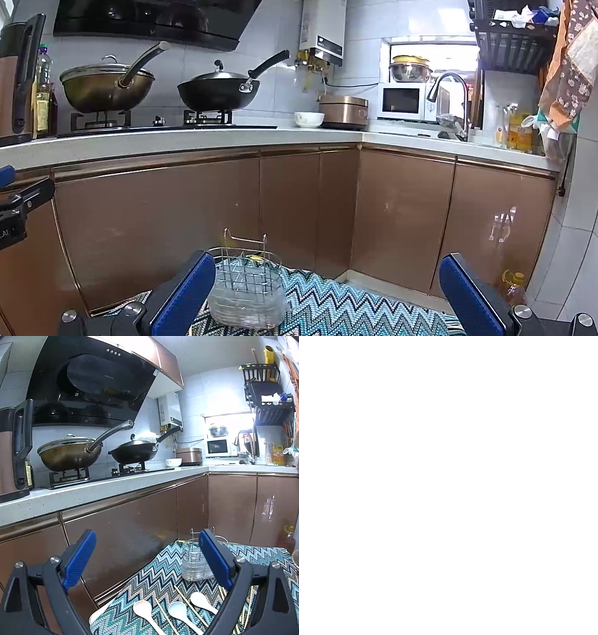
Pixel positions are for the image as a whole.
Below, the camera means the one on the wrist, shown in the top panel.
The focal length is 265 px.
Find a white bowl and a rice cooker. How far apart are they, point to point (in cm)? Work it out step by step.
White bowl: pixel (309, 119), depth: about 149.0 cm
Rice cooker: pixel (344, 111), depth: about 157.0 cm
Gap across the image: about 21.9 cm
Depth gap = 157.0 - 149.0 = 8.0 cm
Distance = sqrt(gap across the image^2 + depth gap^2) = sqrt(21.9^2 + 8.0^2) = 23.3 cm
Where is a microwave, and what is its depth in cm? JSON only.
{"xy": [405, 101], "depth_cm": 159.6}
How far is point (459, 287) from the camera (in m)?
0.091
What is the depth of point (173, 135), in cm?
51.1
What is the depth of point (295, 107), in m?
1.645
